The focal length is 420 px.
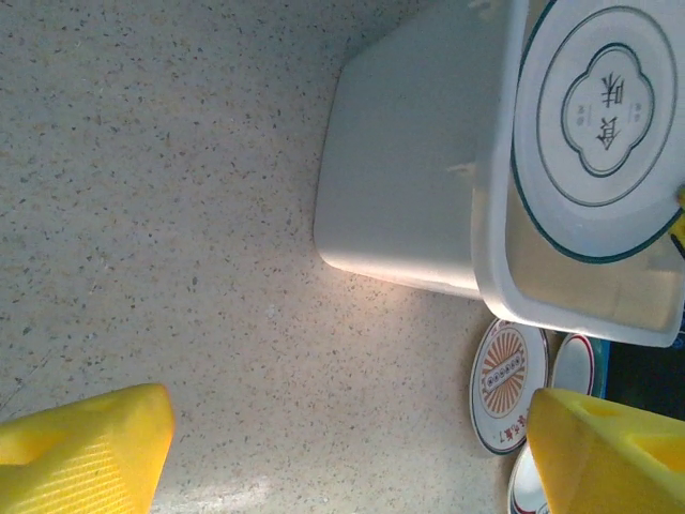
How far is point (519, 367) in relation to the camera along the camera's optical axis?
0.54 meters

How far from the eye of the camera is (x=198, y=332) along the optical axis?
0.929 ft

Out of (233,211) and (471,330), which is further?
(471,330)

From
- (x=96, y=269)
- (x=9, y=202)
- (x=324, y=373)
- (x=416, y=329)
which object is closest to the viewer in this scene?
(x=9, y=202)

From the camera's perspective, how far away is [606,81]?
0.821ft

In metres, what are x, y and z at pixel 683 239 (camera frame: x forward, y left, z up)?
(0.304, -0.251, 0.013)

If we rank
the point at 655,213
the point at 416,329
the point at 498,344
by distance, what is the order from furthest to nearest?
the point at 498,344 → the point at 416,329 → the point at 655,213

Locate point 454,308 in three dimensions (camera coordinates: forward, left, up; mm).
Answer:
(457, -123, -58)

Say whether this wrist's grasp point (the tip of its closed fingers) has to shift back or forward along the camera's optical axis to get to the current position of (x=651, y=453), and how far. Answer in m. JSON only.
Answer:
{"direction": "back", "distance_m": 0.025}

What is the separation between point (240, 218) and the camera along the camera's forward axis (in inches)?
11.81

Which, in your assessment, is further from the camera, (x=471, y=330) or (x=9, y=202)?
(x=471, y=330)

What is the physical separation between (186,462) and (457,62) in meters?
0.30

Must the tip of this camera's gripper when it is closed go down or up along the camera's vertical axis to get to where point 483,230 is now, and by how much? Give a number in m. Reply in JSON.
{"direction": "up", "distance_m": 0.046}

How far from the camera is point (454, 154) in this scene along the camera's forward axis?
0.696 feet

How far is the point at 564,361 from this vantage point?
2.023 ft

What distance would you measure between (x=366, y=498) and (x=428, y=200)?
0.30 metres

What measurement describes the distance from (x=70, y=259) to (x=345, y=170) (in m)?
0.18

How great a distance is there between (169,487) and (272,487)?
0.267ft

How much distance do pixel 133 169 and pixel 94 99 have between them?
0.04 metres

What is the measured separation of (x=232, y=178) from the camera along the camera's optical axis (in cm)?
29.6

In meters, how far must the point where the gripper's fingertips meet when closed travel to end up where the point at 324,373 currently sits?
0.27

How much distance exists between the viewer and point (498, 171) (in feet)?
0.61

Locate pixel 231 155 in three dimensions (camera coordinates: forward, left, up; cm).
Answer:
(29.5, 7.8, 7.1)

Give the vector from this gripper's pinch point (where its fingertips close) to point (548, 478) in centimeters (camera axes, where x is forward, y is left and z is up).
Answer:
(-0.8, -4.1, -1.1)

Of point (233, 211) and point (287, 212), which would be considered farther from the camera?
point (287, 212)

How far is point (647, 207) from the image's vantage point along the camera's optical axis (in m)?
0.28

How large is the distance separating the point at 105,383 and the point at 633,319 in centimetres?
40.3
